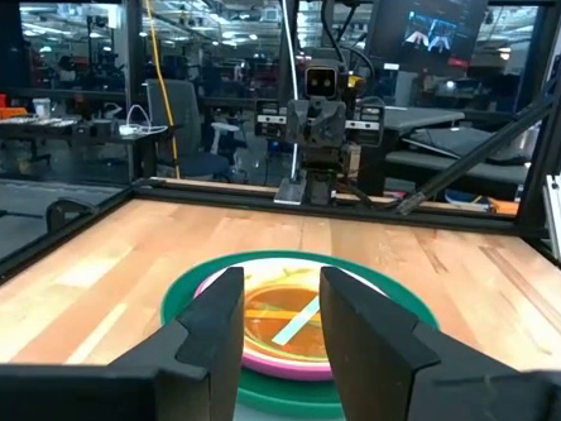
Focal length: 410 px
Along the tool's pointing axis, how far past the tip is the dark green plate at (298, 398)? I need it in cm. Reply in plain English.
=> Close to 12.2 cm.
L/R offset to the dark green plate from the tips? I need it in cm. Reply in plain English.
=> Roughly 2.8 cm to the right for the dark green plate.
Work out whether, in its camera frame, the gripper shifts up or down to point straight at the dark green plate. Reply in plain English.
=> Move the hand down.
